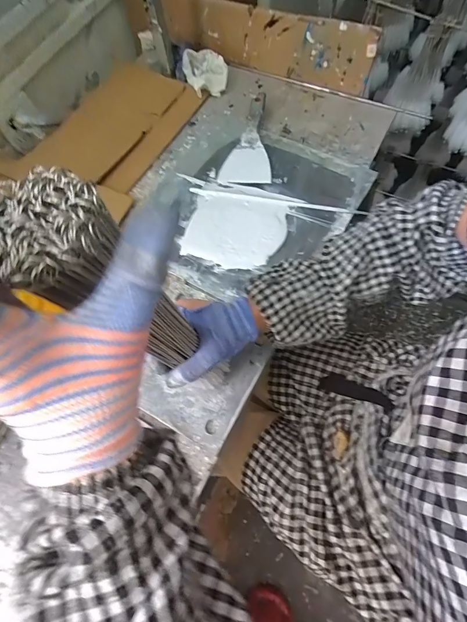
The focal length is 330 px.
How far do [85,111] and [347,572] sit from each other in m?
0.893

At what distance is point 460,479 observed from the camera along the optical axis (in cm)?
21.2

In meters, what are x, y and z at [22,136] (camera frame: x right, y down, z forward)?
(-0.423, -0.350, 0.664)

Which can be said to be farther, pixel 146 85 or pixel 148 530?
pixel 146 85

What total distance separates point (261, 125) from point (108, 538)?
27.38 inches

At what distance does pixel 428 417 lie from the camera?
0.253 metres

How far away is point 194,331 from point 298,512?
318mm

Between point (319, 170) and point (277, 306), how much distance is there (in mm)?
365

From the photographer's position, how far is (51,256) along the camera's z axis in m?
0.140

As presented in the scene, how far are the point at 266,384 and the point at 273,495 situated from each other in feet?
0.578

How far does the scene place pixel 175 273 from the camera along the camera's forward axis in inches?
21.33

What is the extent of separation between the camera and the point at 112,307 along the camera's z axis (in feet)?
0.467

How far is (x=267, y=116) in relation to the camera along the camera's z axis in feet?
2.168

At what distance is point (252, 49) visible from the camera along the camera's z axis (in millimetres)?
688

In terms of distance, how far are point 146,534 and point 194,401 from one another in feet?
0.983

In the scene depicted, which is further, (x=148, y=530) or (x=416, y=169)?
(x=416, y=169)

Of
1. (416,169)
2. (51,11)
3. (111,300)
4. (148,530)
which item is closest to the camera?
(111,300)

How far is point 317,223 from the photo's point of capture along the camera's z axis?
0.560m

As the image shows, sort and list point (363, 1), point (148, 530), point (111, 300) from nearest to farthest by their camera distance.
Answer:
point (111, 300) → point (148, 530) → point (363, 1)

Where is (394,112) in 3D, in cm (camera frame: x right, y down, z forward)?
(31.9, -39.3, 65.3)

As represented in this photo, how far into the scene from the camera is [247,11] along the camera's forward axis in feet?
2.079

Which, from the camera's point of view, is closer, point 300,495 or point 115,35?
point 300,495

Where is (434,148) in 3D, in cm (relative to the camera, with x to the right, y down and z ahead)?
(69.3, -55.9, 113.8)
